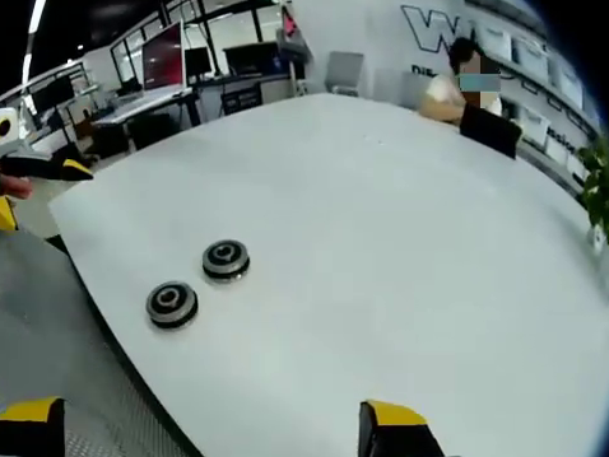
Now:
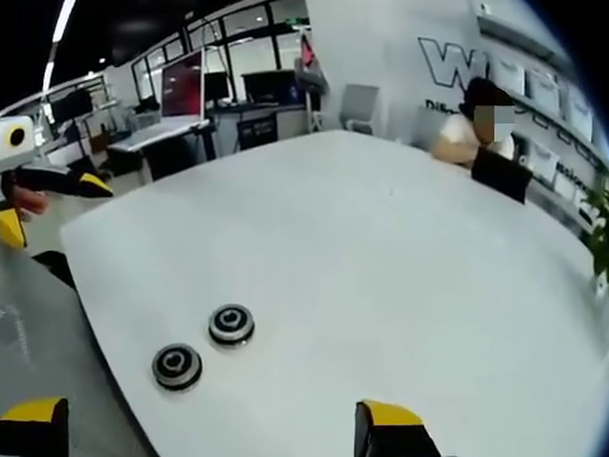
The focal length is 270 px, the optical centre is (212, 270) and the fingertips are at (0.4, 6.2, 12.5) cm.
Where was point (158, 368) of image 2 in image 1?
[152, 306]
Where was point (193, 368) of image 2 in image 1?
[188, 303]
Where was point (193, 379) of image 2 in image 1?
[188, 315]
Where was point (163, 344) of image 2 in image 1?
[157, 284]
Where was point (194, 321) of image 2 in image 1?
[187, 262]
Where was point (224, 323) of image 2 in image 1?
[218, 257]
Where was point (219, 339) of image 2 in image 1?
[214, 273]
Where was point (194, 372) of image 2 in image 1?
[189, 307]
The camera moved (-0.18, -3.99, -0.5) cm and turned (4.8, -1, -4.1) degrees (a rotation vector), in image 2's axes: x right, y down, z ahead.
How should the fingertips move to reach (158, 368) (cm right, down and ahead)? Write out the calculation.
In image 1: (152, 306)
Lens distortion: too large to triangulate
Estimated depth ≈ 22.3 cm
Right of the camera ≈ -4.8 cm
Down from the camera ≈ 8.6 cm
Offset = (right, down, depth) − fingertips = (-4.8, 8.6, 22.3) − (0.4, 6.2, 12.5) = (-5.2, 2.4, 9.8) cm
Would closing now pinch that exact spot? no
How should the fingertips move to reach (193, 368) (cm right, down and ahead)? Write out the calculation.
In image 1: (188, 303)
Lens distortion: too large to triangulate
Estimated depth ≈ 21.9 cm
Right of the camera ≈ -1.6 cm
Down from the camera ≈ 8.3 cm
Offset = (right, down, depth) − fingertips = (-1.6, 8.3, 21.9) − (0.4, 6.2, 12.5) = (-2.0, 2.1, 9.4) cm
Would closing now pinch that exact spot? no
